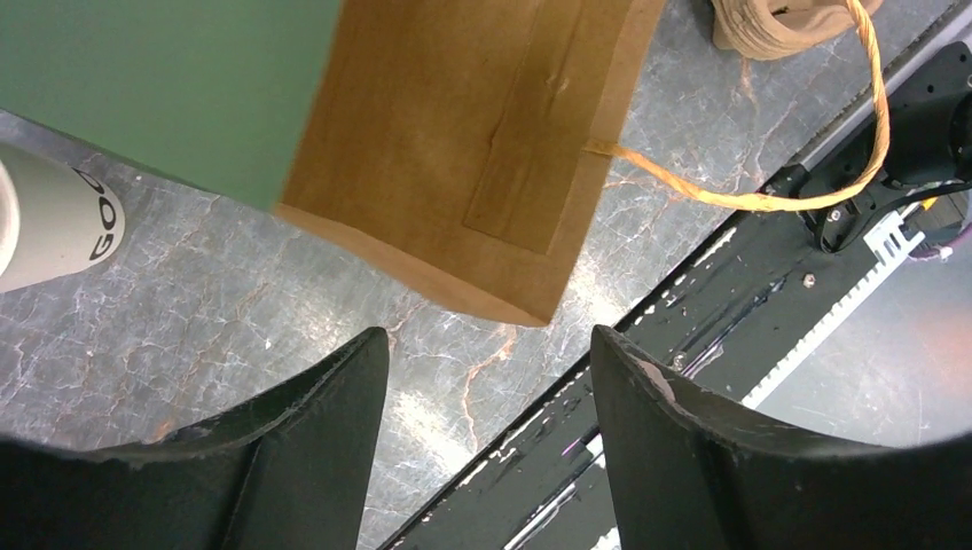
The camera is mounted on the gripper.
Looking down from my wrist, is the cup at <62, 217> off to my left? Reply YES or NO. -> YES
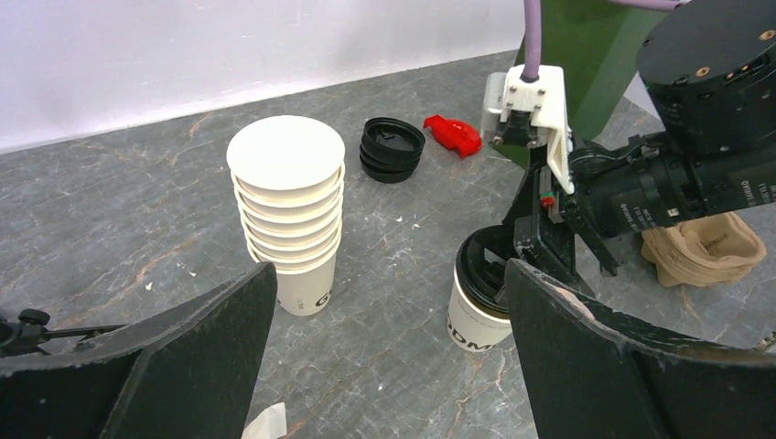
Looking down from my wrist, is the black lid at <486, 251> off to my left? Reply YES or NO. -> NO
